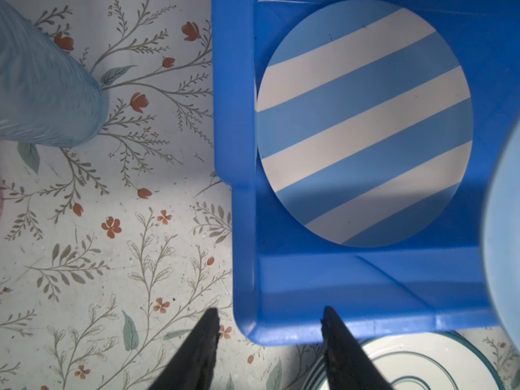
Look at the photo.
### Keeping the blue tumbler still, would the gripper need to go left to be in line with it?
Yes.

### Direction check: does moving the small blue-white striped plate at (364, 124) to the blue tumbler mean going left or right in the image?
Left.

### Is the small blue-white striped plate at (364, 124) farther from or closer to the camera than the blue tumbler? State which.
Farther.

